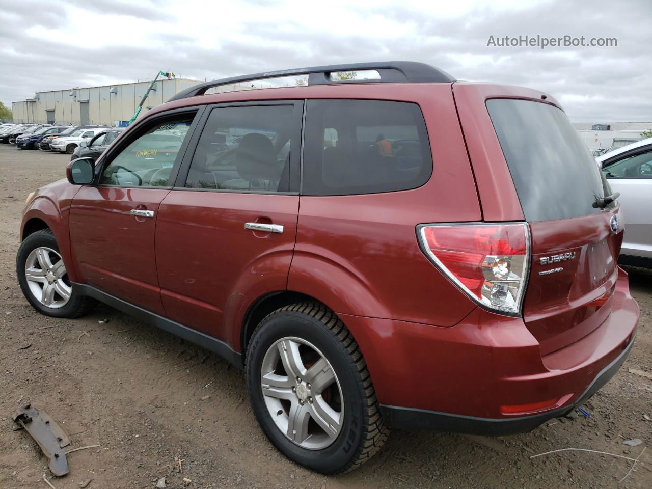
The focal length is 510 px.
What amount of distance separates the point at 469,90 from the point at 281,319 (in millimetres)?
1288

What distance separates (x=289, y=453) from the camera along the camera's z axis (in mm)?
2459

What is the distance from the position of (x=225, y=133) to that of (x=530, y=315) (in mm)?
1869

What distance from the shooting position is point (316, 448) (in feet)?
7.75

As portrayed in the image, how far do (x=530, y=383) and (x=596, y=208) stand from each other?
3.08ft

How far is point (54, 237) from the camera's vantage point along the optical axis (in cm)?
397

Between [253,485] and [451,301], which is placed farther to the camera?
[253,485]

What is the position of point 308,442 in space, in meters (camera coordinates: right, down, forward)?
(-0.08, 0.94, 2.40)

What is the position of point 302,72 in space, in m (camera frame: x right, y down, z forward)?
(-0.12, -0.88, 2.60)

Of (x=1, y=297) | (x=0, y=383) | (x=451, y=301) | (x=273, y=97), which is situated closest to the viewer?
(x=451, y=301)

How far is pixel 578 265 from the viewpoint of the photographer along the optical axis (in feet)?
6.80

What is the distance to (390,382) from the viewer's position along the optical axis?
6.68ft

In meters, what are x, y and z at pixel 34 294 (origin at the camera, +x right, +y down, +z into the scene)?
(-2.46, 0.42, 4.28)

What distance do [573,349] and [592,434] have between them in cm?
108

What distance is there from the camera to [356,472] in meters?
2.45

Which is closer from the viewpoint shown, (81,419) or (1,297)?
(81,419)

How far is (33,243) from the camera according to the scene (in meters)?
4.13

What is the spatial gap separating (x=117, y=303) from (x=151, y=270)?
0.63m

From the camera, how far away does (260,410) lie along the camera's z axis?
101 inches

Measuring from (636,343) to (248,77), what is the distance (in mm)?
3599

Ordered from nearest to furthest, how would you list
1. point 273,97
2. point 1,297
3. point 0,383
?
1. point 273,97
2. point 0,383
3. point 1,297

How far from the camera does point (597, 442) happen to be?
273 centimetres

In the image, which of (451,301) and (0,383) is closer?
(451,301)
